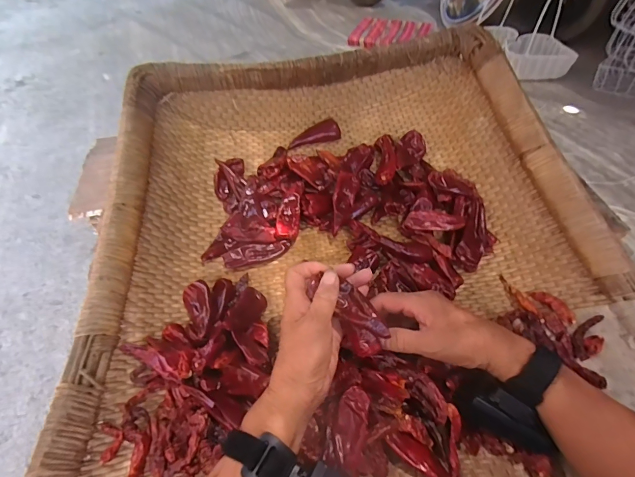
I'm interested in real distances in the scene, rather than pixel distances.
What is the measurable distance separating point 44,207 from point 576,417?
152.8 centimetres

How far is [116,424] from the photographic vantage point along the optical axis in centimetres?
35.8

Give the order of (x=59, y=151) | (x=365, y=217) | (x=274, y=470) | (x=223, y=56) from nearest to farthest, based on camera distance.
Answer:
(x=274, y=470) < (x=365, y=217) < (x=59, y=151) < (x=223, y=56)

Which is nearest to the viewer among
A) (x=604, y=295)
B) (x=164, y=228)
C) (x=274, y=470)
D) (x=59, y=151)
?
(x=274, y=470)

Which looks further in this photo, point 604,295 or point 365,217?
point 365,217

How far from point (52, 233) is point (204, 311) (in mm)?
1054

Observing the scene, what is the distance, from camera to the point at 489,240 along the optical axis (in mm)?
498

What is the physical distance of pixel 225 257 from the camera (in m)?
0.495

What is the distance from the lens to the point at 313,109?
608 millimetres

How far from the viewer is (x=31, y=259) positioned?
3.634 feet

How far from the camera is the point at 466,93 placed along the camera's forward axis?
0.581m

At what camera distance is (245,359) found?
0.387 m

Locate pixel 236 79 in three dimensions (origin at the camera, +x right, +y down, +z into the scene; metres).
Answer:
(-0.125, -0.242, 0.549)

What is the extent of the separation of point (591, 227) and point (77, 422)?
58.1 cm

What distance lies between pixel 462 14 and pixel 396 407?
248.5 cm

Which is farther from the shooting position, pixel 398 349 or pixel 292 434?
pixel 398 349

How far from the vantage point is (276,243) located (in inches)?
20.16

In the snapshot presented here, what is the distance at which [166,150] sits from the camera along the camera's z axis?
540mm

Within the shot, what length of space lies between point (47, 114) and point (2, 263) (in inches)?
37.46

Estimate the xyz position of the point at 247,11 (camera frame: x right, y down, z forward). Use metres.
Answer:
(-0.489, -1.575, 2.501)

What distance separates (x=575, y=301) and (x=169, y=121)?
603mm

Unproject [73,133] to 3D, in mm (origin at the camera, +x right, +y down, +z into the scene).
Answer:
(-1070, -461, 1549)

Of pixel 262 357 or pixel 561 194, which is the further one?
pixel 561 194
